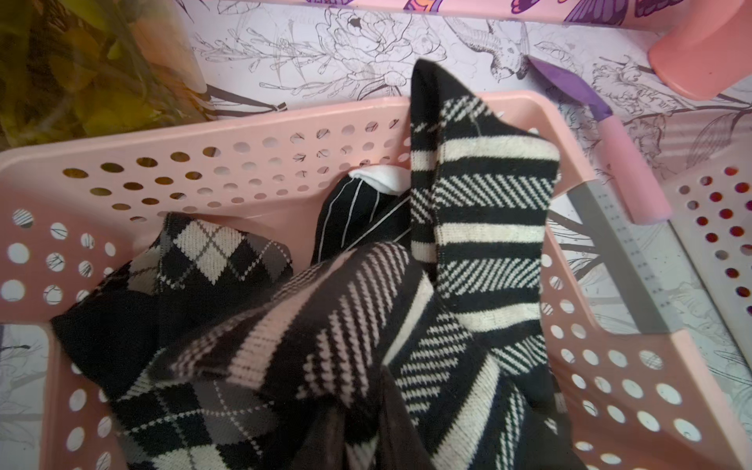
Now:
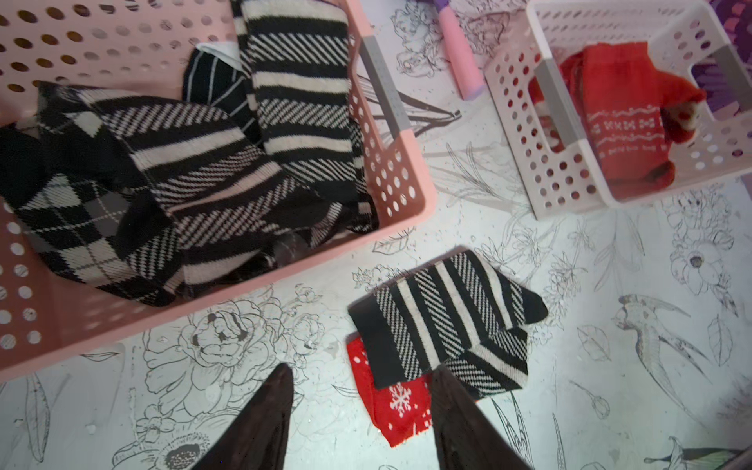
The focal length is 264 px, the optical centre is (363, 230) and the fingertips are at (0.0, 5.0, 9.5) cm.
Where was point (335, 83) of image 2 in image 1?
[529, 230]
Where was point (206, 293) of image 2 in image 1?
out of view
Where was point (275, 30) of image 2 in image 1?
[471, 171]
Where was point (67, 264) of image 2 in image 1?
out of view
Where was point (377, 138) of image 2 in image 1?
[581, 303]
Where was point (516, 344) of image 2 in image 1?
out of view
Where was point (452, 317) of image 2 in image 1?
out of view
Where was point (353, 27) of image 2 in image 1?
[568, 165]
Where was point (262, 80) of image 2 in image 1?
[449, 235]
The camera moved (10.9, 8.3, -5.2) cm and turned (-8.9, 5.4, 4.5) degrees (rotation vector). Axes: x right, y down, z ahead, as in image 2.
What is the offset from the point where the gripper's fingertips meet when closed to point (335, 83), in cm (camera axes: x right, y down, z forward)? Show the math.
In image 1: (529, 230)
Lens distortion: small
Corrected for the turn = (529, 230) rotated by (8.9, -5.4, -4.5) degrees = (496, 178)
Shift in x = 496 - 335 = 161 px
Pixels from centre = 496 - 363 = 133 px
Depth = (focal length × move right - pixels from centre × move ahead) / shift = (264 × 10.9 - 133 × (-5.2)) / 161 = (2877.6 - (-691.6)) / 161 = 3569.2 / 161 = 22.2 cm
Right of the camera ≈ -2.3 cm
Down from the camera ≈ -11.6 cm
From the fingertips = (right, down, depth) - fingertips = (-2.3, -11.6, 22.2) - (0.0, 5.0, 9.5) = (-2.3, -16.6, 12.7) cm
If I closed now, would that point be between the fingertips? no
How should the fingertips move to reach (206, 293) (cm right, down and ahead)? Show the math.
In image 1: out of view, so can't triangulate
Depth by eye ≈ 16.3 cm
Right of the camera ≈ -9.7 cm
Down from the camera ≈ 3.7 cm
From the fingertips = (right, down, depth) - fingertips = (-9.7, 3.7, 16.3) - (0.0, 5.0, 9.5) = (-9.7, -1.3, 6.8) cm
If I closed now, would that point be between the fingertips? no
